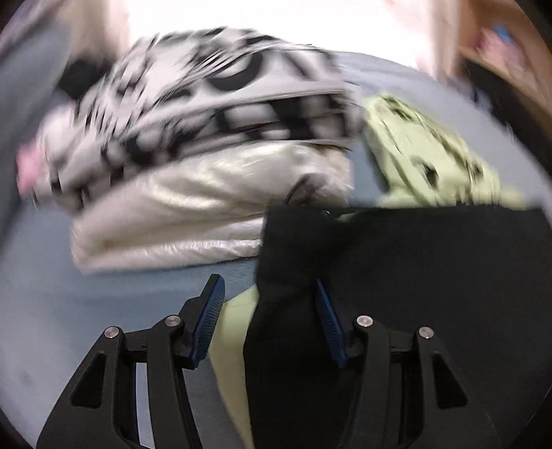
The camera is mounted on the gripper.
I'd like to know the distance between the white glossy jacket at pixel <190, 208> and the black garment at pixel <399, 296>. Reply in plain English.

About 6.0 in.

does the point at <195, 91> exceed 2 in in distance from the camera
Yes or no?

Yes.

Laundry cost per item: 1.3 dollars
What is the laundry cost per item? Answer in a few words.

1.3 dollars per item

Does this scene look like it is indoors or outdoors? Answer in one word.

Indoors

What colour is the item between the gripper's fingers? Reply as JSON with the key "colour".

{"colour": "black"}

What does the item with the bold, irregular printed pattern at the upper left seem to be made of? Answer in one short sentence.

It seems to be made of soft fabric.

